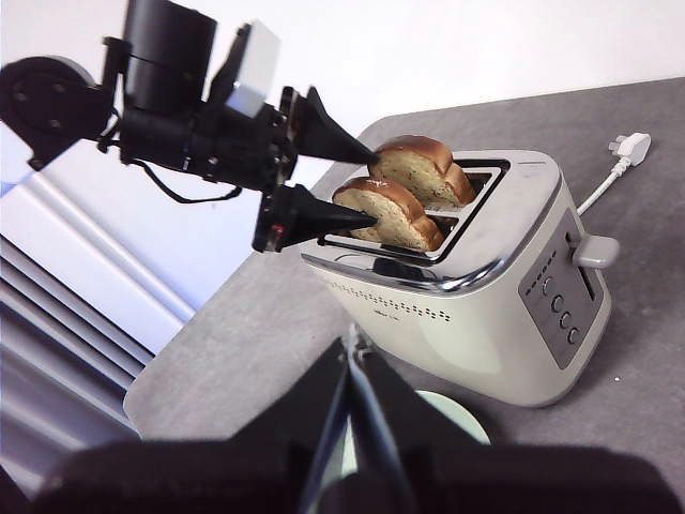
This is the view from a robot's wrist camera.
> Estimate the distance between the camera and point (431, 202).
(1) 65.6 centimetres (2) 44.2 centimetres
2
> Estimate the distance between the camera and point (181, 281).
(1) 151.6 centimetres (2) 69.9 centimetres
1
> Estimate the distance between the camera and point (93, 23).
(1) 121.4 centimetres (2) 1149.4 centimetres (3) 543.4 centimetres (4) 256.8 centimetres
1
> Estimate the distance between the camera and point (410, 86).
(1) 101.4 centimetres (2) 242.6 centimetres (3) 156.8 centimetres
1
> Estimate the distance between the camera and point (43, 200).
(1) 62.9 centimetres (2) 125.5 centimetres
2
> Estimate the distance between the camera and point (335, 365).
(1) 18.4 centimetres (2) 6.4 centimetres (3) 10.8 centimetres
3
> Estimate the camera's range to point (177, 32).
(1) 16.2 centimetres (2) 8.4 centimetres (3) 31.5 centimetres (4) 4.3 centimetres
3
> Estimate the distance that separates point (335, 365) and point (431, 202).
(1) 35.0 centimetres (2) 24.9 centimetres
1
